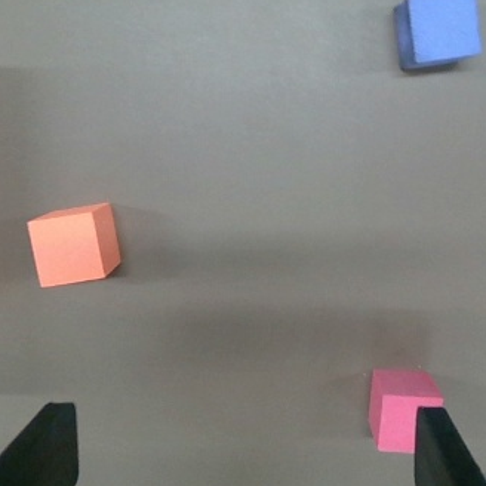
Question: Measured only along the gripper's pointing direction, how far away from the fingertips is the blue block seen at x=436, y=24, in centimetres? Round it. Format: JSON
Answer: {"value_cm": 35}

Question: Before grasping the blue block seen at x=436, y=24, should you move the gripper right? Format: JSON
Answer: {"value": true}

